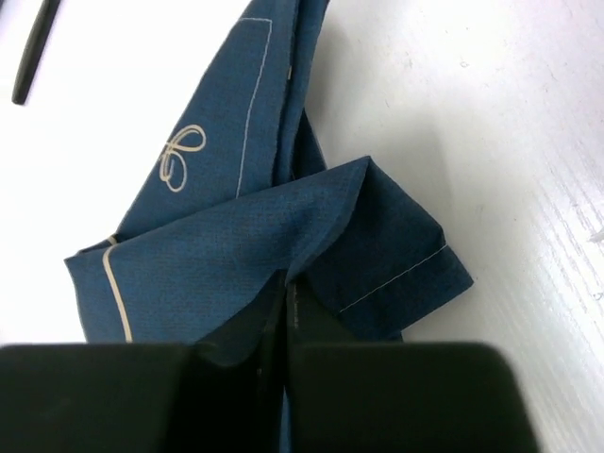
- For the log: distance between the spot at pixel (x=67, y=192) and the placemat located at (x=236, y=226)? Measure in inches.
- ~8.3 inches
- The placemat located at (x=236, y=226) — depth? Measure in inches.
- ~5.9 inches
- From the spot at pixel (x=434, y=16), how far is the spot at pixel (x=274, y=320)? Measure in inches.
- ~5.4 inches
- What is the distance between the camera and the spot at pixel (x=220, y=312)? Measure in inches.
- ~6.5 inches
